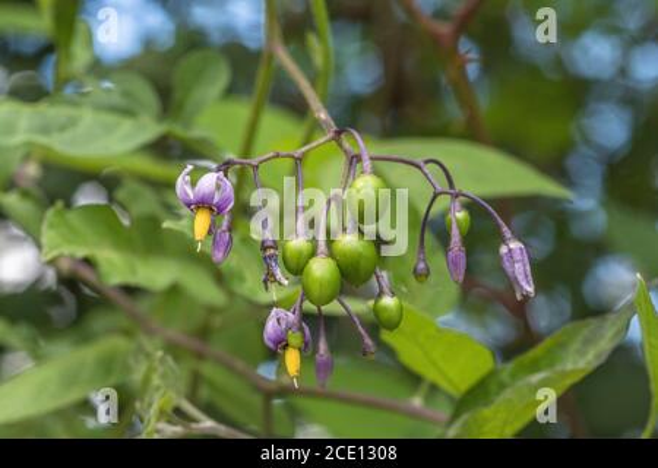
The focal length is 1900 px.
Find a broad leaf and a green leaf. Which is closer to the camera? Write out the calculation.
Broad leaf: pixel (535, 375), depth ≈ 31.3 cm
Green leaf: pixel (465, 168), depth ≈ 39.0 cm
Compare the depths: 31.3 < 39.0
Answer: broad leaf
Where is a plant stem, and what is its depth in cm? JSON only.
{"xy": [227, 357], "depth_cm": 37.8}
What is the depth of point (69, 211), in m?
0.347
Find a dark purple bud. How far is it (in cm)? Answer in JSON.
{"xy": [456, 247], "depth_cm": 29.1}
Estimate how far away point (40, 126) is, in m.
0.358
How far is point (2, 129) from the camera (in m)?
0.354
